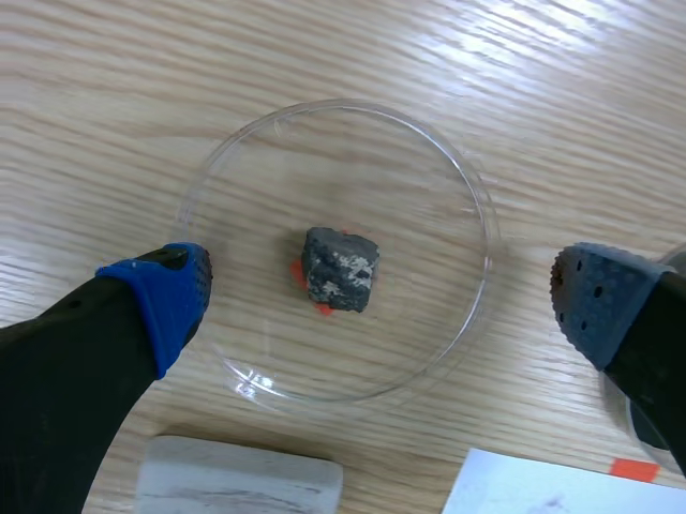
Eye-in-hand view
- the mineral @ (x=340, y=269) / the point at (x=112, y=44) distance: 0.083 m
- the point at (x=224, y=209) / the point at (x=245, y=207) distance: 0.006 m
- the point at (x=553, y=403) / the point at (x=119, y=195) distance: 0.156 m
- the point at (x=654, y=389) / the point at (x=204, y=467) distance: 0.120 m
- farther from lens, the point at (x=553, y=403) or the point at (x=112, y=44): the point at (x=553, y=403)
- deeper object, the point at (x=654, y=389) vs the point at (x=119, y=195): the point at (x=119, y=195)
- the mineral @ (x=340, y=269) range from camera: 0.112 m
